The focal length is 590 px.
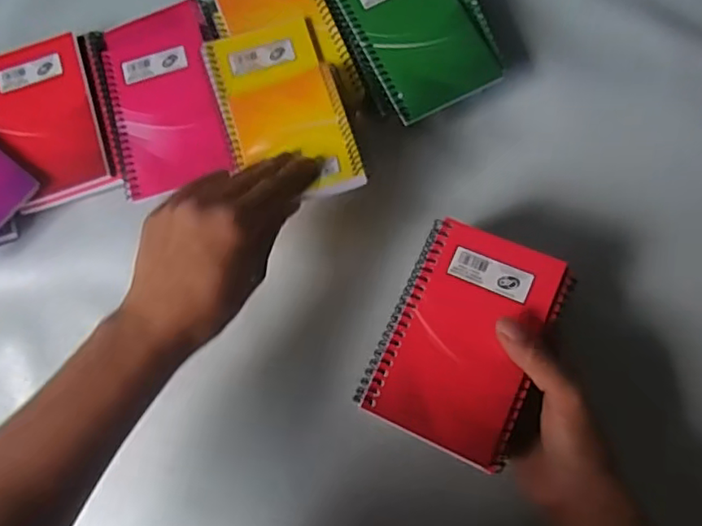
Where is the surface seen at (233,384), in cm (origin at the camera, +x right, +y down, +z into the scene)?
(-8.5, 8.8, 43.8)

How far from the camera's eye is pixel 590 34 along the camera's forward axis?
454 mm

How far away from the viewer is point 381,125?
45.3 cm

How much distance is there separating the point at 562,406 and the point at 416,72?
0.251 meters

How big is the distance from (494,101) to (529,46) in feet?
0.178

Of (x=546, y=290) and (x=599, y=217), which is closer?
(x=546, y=290)

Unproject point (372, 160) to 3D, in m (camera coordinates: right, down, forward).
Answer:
(0.017, -0.080, 0.456)

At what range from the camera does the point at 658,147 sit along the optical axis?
438 mm

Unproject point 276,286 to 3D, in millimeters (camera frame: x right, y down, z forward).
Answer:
(-55, 17, 447)

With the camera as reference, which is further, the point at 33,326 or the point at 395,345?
the point at 33,326

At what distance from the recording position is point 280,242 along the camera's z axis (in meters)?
0.450

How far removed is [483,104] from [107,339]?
0.317 meters

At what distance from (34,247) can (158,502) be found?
0.214 metres

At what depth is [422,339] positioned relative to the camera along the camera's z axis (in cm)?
36.2

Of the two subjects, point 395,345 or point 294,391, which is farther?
point 294,391

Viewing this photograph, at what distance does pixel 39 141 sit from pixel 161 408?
22.4cm

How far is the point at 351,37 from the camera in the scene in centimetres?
44.7

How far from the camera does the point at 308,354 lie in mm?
443

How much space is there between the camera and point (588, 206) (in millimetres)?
441

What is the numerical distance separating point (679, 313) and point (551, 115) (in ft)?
0.581

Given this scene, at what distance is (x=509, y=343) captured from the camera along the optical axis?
333 millimetres
